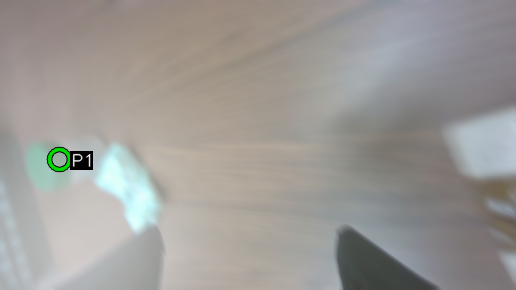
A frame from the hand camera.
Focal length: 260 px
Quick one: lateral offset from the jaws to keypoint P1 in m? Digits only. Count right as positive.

-0.262

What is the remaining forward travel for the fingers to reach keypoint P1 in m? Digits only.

0.231

